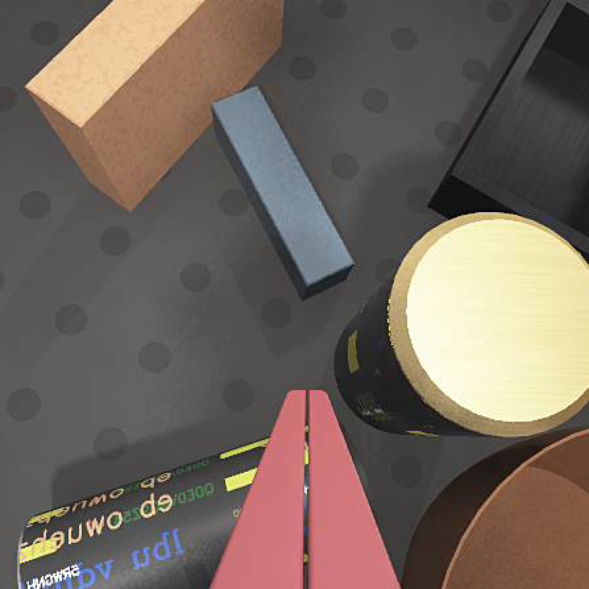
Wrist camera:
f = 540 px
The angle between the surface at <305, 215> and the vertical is 90°.
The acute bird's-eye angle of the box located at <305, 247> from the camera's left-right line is 63°.
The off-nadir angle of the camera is 15°.
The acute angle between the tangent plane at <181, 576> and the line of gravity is 67°.
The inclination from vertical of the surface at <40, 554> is 60°.
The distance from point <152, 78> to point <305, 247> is 3.7 in.
